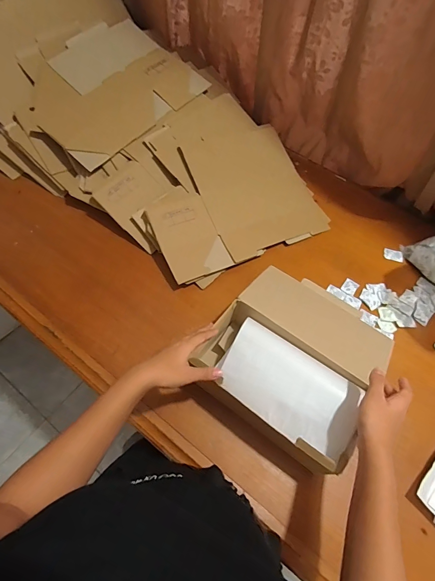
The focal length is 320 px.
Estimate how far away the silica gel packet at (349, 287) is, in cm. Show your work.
Edge pixels: (343, 283), (356, 291)
Physical size ≈ 3.3 cm
Size in the image = √((356 - 343)² + (291 - 283)²) = 15 px
Distance = focal length · physical size / size in the image = 320 · 3.3 / 15 = 70.4 cm
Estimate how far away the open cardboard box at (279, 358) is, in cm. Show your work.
Edge pixels: (196, 351), (346, 465)
Physical size ≈ 33.4 cm
Size in the image = √((346 - 196)² + (465 - 351)²) = 188 px
Distance = focal length · physical size / size in the image = 320 · 33.4 / 188 = 56.9 cm
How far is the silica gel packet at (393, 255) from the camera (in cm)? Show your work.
Edge pixels: (383, 254), (404, 258)
Physical size ≈ 4.9 cm
Size in the image = √((404 - 383)² + (258 - 254)²) = 21 px
Distance = focal length · physical size / size in the image = 320 · 4.9 / 21 = 74.7 cm
